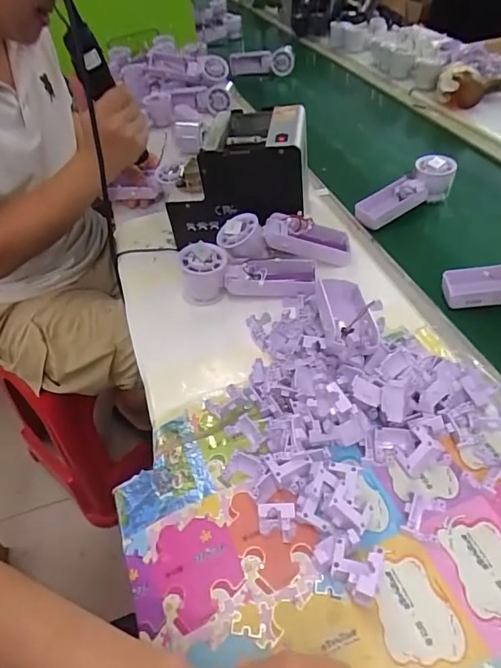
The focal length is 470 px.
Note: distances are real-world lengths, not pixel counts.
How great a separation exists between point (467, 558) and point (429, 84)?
3.351 feet

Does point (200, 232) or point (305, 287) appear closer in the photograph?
point (305, 287)

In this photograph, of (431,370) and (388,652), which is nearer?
(388,652)

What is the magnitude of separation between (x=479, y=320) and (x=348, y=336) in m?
0.260

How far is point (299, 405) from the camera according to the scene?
1.434ft

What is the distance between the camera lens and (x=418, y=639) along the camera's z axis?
12.43 inches

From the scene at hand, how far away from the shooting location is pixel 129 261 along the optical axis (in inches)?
27.29

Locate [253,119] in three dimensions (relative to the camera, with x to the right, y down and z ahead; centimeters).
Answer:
(0.4, -30.0, 65.2)

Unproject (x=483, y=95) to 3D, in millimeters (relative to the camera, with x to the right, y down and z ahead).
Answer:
(455, -465, 909)

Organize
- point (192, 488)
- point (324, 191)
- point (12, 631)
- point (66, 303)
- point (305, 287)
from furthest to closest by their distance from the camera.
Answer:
point (66, 303) > point (324, 191) > point (305, 287) > point (192, 488) > point (12, 631)

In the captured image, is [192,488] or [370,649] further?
[192,488]

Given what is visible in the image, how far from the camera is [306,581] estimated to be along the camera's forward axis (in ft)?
1.142

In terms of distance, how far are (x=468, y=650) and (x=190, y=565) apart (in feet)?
0.663

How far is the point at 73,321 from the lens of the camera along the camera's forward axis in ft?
2.657

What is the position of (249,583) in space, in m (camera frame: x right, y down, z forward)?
(-0.001, 0.188, 0.351)

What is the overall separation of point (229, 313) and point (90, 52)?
39.9 centimetres

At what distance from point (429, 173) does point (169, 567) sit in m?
0.621

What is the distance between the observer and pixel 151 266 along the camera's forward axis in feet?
2.215

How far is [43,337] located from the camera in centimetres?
81.0

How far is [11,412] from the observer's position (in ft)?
4.881

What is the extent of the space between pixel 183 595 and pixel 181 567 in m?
0.020

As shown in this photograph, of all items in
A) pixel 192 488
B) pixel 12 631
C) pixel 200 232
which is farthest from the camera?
pixel 200 232

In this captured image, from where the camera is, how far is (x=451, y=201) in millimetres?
707
